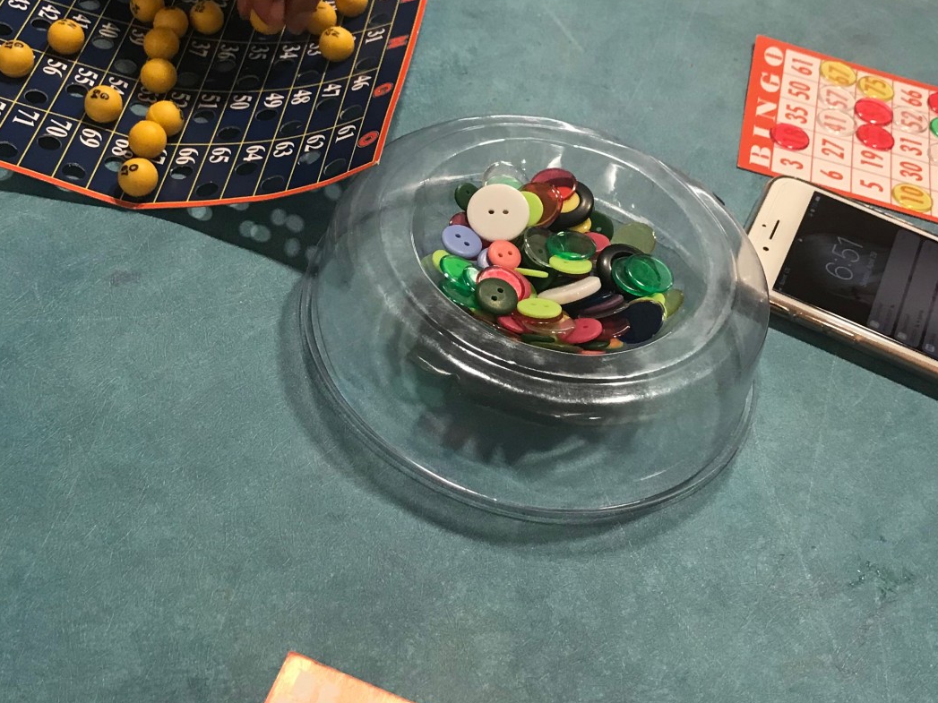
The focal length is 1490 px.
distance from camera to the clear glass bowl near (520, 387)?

The z-distance from the camera to the clear glass bowl near (520, 387) is 0.502 metres.

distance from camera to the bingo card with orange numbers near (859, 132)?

The z-distance from the camera to the bingo card with orange numbers near (859, 132) is 0.637 metres.

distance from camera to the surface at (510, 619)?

The z-distance from the camera to the surface at (510, 619) is 0.471 metres.

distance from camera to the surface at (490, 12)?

The z-distance from the camera to the surface at (490, 12) is 0.666 metres.

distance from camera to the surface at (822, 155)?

The z-distance from the camera to the surface at (822, 155) is 0.623 metres.

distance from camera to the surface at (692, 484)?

The z-distance from the camera to the surface at (692, 484) is 0.509 metres.

